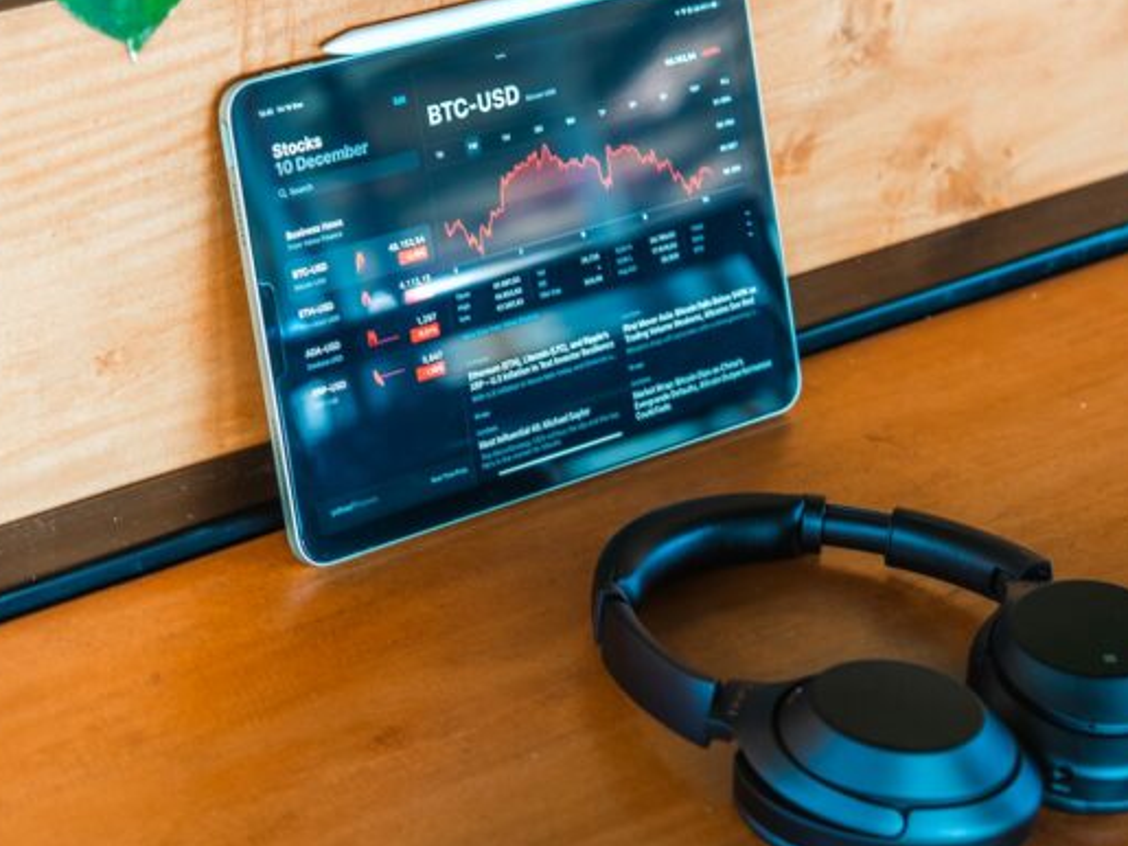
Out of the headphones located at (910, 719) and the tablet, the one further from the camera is the tablet.
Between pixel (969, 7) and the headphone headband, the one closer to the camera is the headphone headband.
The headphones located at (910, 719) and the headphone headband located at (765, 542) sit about 152 millimeters from each other.
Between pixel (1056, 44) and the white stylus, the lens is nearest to the white stylus.
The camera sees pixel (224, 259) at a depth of 1077 millimeters.
